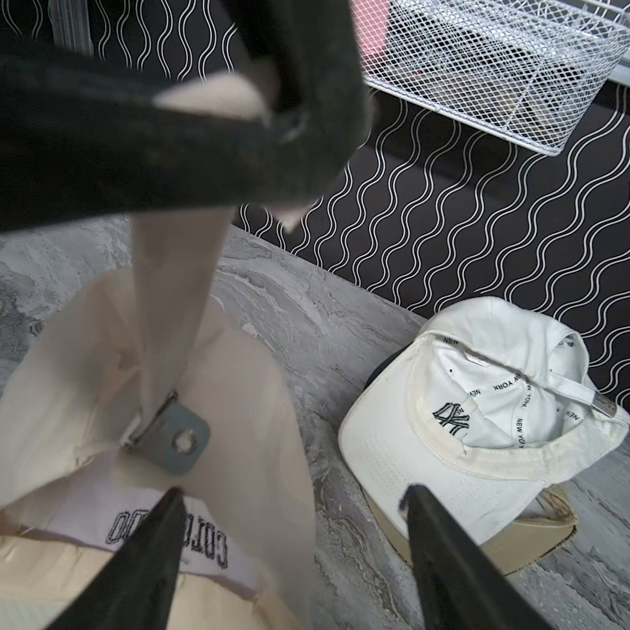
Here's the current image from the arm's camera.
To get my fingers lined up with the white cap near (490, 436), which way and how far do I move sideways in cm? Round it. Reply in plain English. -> My estimate is 20 cm to the right.
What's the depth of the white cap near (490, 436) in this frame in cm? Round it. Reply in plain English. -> 37 cm from the camera.
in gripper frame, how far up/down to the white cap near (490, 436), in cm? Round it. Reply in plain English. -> The gripper should go 19 cm down.
